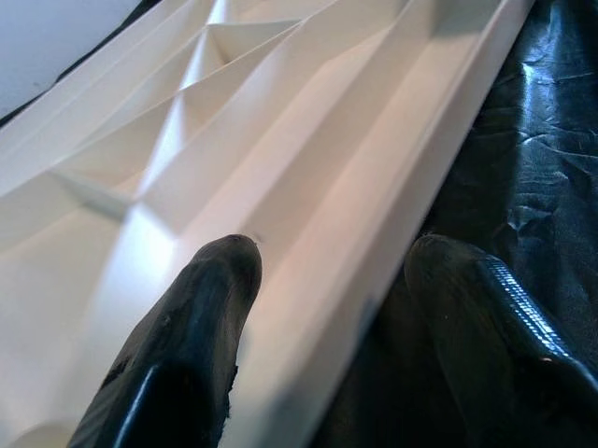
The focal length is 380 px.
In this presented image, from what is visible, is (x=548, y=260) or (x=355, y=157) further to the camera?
(x=355, y=157)

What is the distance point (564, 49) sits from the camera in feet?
0.59

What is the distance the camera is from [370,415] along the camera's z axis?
108 mm

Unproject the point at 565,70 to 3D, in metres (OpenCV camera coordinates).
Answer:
(0.120, -0.071, 0.174)

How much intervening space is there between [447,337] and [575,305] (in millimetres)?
56

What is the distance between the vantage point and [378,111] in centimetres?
17.7

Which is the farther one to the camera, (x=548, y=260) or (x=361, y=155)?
(x=361, y=155)

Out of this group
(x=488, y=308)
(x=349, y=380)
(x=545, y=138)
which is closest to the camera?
(x=488, y=308)

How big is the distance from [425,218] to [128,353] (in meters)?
0.11

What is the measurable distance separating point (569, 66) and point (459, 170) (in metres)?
0.08

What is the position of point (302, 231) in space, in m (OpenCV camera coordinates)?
(-0.001, 0.003, 0.147)

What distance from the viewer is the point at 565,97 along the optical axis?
16.4 centimetres

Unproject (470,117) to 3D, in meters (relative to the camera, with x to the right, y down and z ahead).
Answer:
(0.069, -0.045, 0.158)

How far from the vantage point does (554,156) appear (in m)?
0.15

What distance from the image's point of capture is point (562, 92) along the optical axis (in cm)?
16.7

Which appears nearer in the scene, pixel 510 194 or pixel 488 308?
pixel 488 308

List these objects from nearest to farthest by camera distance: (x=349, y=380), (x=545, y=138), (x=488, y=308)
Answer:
(x=488, y=308)
(x=349, y=380)
(x=545, y=138)

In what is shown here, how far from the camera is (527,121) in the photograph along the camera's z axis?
161 mm

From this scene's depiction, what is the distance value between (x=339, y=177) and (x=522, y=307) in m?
0.10

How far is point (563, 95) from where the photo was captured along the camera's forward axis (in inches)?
6.50

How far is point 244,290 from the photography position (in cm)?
8.6

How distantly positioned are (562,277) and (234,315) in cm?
10.1

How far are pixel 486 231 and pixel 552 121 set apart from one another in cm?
6.5
